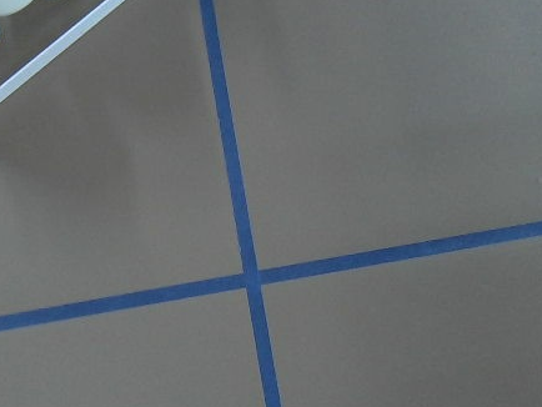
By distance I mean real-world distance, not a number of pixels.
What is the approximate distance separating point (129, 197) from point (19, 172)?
78 mm

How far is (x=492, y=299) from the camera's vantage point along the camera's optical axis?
393mm

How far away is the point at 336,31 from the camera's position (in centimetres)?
42.0

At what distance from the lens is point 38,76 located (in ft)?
1.337

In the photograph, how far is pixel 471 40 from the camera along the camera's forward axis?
422 mm

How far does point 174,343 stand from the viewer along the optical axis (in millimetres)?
381

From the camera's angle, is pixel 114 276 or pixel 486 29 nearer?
pixel 114 276

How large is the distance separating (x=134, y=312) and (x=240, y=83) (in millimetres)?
175

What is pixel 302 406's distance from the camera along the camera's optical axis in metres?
0.378

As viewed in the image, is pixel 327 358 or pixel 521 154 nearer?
pixel 327 358

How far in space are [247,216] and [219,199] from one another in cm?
2.3

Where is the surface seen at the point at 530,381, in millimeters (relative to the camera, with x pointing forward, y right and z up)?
(385, 170, -117)

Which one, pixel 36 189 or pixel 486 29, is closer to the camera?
pixel 36 189

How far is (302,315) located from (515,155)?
0.184m

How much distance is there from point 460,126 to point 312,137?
0.103 meters

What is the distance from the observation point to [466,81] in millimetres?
417

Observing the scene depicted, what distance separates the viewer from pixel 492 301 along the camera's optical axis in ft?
1.288

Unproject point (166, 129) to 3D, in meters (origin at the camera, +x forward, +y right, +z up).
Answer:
(0.404, -0.073, 0.052)

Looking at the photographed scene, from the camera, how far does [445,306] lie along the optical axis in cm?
39.1

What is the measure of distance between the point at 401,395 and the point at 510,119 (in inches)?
8.03

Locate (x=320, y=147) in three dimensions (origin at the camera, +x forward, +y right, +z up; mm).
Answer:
(406, 34, 38)
